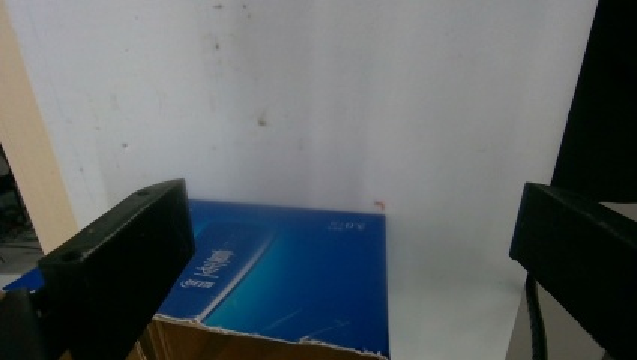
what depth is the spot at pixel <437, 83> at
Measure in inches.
Around 10.5 inches.
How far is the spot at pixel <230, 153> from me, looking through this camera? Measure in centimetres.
Around 32.1 centimetres.
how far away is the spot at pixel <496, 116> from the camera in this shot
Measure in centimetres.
Around 26.9 centimetres.
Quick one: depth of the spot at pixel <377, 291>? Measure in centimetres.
Around 21.6 centimetres.
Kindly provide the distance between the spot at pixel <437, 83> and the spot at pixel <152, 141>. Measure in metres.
Around 0.278 metres.
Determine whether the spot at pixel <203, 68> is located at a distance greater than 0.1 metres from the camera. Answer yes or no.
Yes.
